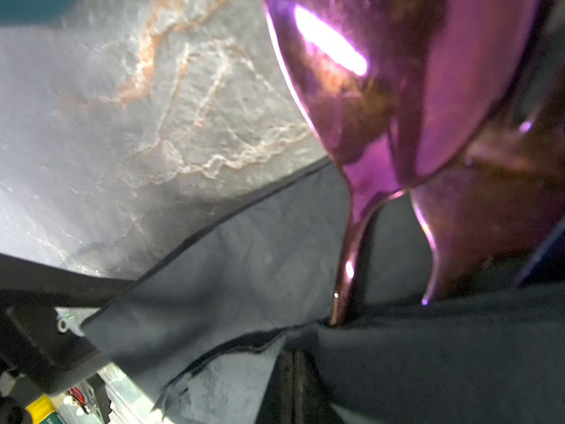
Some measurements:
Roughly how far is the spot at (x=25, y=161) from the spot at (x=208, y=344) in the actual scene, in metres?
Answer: ~0.167 m
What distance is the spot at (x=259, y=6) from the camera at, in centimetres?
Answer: ~6.2 cm
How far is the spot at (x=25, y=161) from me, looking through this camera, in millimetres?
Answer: ~191 mm
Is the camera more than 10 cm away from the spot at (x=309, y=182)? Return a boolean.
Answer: false
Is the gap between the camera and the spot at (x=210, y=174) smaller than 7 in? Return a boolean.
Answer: true
